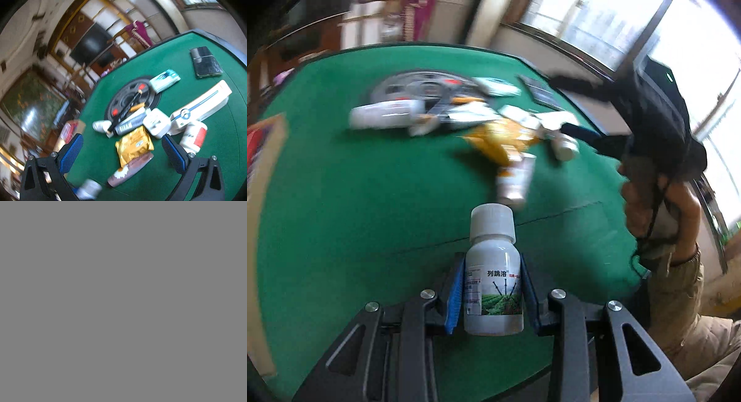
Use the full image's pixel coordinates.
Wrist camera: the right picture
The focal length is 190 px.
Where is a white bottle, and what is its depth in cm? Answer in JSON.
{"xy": [493, 278], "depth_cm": 9.3}
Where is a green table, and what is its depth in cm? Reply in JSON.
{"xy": [339, 216], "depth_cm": 12.6}
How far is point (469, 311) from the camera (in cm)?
8.8
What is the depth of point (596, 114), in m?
1.01
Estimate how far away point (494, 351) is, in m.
0.12
